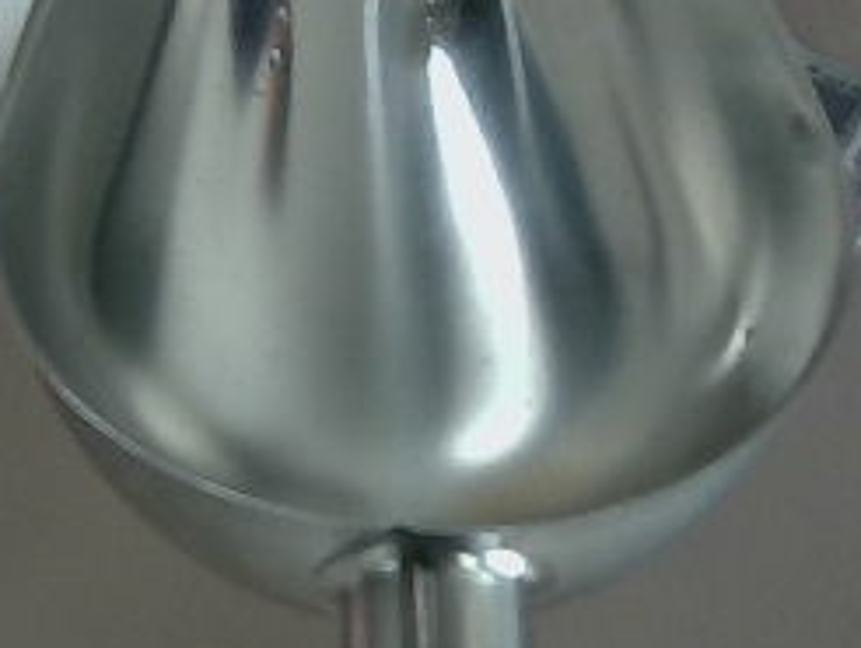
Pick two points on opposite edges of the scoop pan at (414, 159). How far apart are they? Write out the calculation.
True size ≈ 6.4 cm
Edges: (2, 282), (703, 501)
Size in the image = sqrt((703 - 2)^2 + (501 - 282)^2) = 734 px
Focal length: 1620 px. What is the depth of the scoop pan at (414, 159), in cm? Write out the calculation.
Distance from the camera = focal length * true size / size in the image = 1620 * 6.4 / 734 = 14.1 cm
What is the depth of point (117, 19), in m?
0.156
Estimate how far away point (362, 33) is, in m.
0.152
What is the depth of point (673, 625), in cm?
38.6
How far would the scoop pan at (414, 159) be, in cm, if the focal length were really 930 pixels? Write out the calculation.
Distance from the camera = focal length * true size / size in the image = 930 * 6.4 / 734 = 8.1 cm
